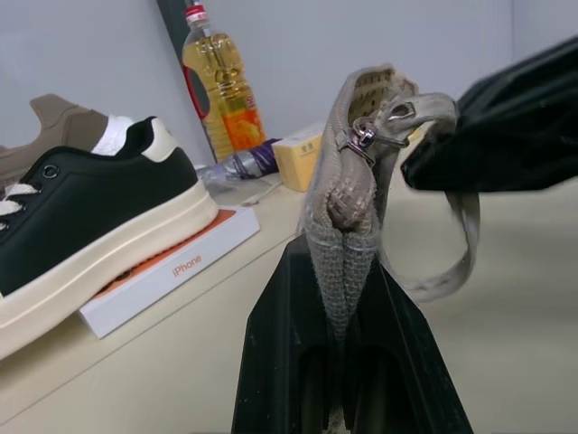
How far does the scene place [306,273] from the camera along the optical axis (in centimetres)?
6.8

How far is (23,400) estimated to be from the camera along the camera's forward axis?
0.232 metres

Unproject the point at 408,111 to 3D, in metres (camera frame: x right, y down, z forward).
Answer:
(0.029, -0.026, 0.086)

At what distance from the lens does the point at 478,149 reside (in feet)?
0.301

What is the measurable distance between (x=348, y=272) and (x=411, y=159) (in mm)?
54

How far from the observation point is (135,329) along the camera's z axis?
0.268 meters

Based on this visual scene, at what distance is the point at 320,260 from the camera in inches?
2.51

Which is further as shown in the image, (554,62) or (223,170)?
(223,170)

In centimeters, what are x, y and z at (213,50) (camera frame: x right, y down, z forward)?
(-11.6, -26.4, 55.7)

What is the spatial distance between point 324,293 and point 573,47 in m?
0.083

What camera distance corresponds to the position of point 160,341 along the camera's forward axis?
0.247 m

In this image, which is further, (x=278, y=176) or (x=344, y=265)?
(x=278, y=176)

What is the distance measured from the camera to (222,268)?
31.7cm

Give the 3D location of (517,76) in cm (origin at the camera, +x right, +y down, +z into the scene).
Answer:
(5.7, -3.5, 8.7)

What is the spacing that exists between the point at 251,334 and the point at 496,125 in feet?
0.248

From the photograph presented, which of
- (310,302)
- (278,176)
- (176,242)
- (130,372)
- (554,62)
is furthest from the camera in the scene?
(278,176)

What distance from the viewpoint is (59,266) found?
0.257m

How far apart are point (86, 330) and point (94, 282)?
46 millimetres

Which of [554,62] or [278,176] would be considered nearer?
[554,62]

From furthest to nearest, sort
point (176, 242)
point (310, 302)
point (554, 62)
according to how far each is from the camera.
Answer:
point (176, 242), point (554, 62), point (310, 302)

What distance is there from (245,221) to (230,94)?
0.302 m

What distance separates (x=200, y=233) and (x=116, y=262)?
0.253ft

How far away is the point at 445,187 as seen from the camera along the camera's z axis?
10.3 centimetres
